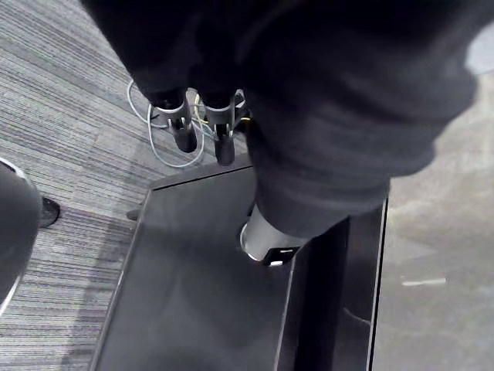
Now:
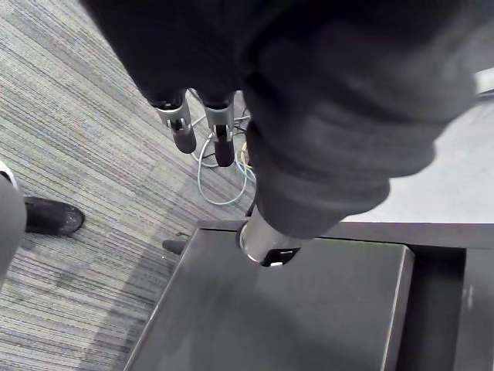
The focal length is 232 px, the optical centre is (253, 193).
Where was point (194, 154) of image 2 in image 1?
[140, 116]
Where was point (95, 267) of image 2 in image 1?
[58, 248]
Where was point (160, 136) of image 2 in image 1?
[96, 100]
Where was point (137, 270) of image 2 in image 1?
[105, 245]
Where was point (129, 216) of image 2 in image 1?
[82, 192]
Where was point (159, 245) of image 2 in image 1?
[123, 217]
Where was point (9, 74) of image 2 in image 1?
out of view
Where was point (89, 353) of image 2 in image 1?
[76, 329]
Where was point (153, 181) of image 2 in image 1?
[100, 151]
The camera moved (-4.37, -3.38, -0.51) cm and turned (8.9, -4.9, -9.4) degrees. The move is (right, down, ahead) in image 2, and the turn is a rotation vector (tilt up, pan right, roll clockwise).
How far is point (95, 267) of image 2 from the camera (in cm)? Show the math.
Match in image 1: (58, 248)
Lens distortion: small
Without the rotation = (58, 248) rotated by (-8.9, 4.9, 9.4) degrees = (74, 252)
Shift in x = 74 - 95 = -21 px
Pixels from centre = 74 - 253 = -179 px
Depth = (focal length · move right - pixels from centre · move ahead) / shift = (232 · (-4.37) - (-179) · (-0.51)) / (-21) = (-1013.84 - 91.29) / (-21) = -1105.13 / (-21) = 52.6 cm
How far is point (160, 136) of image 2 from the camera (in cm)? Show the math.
Match in image 1: (96, 100)
Lens distortion: small
Without the rotation = (96, 100) rotated by (-8.9, 4.9, 9.4) degrees = (143, 123)
Shift in x = 143 - 160 = -17 px
Pixels from centre = 143 - 253 = -110 px
Depth = (focal length · move right - pixels from centre · move ahead) / shift = (232 · (-4.37) - (-110) · (-0.51)) / (-17) = (-1013.84 - 56.1) / (-17) = -1069.94 / (-17) = 62.9 cm
